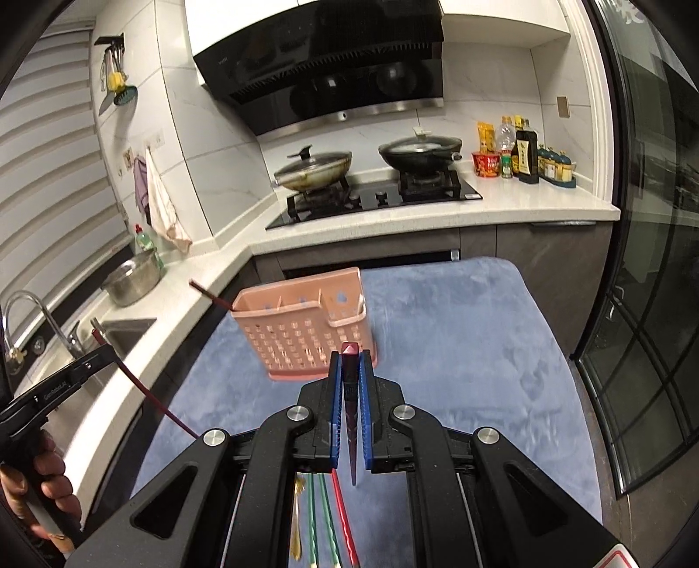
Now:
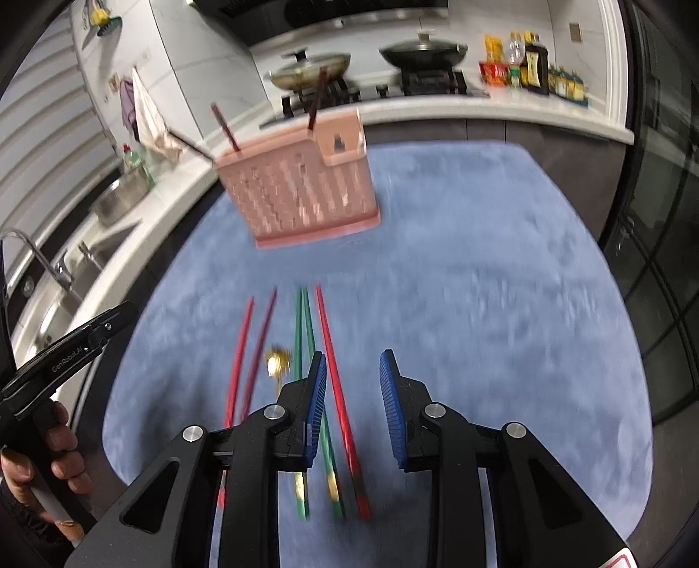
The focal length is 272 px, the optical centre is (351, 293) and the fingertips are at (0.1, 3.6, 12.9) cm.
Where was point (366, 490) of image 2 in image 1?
out of view
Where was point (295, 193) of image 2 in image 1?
[304, 345]
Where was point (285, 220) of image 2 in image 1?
[296, 362]
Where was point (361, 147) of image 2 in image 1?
[361, 308]
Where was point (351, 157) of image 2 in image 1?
[352, 320]
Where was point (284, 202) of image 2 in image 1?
[294, 350]
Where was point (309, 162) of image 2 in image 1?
[316, 324]
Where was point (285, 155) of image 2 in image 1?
[296, 318]
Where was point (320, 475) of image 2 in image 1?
[328, 563]
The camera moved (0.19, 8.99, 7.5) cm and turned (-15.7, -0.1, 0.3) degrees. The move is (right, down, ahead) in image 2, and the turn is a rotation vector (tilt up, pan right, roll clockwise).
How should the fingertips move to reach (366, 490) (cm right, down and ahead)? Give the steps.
In image 1: out of view, so can't triangulate
Depth by eye ≈ 16.7 cm
Right of the camera ≈ 1.2 cm
Down from the camera ≈ 15.0 cm
From the fingertips = (right, down, depth) − fingertips = (1.2, 15.0, 16.7) − (0.1, 3.6, 12.9) = (1.1, 11.4, 3.8) cm
Is that point where the fingertips would close? no
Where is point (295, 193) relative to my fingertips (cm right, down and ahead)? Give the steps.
In image 1: (304, 345)
Lens distortion: too large to triangulate
Depth by eye ≈ 30.8 cm
Right of the camera ≈ -6.8 cm
Down from the camera ≈ -12.1 cm
From the fingertips = (right, down, depth) − fingertips = (-6.8, -12.1, 30.8) − (0.1, 3.6, 12.9) = (-6.9, -15.7, 17.9) cm
Is that point where the fingertips would close? no
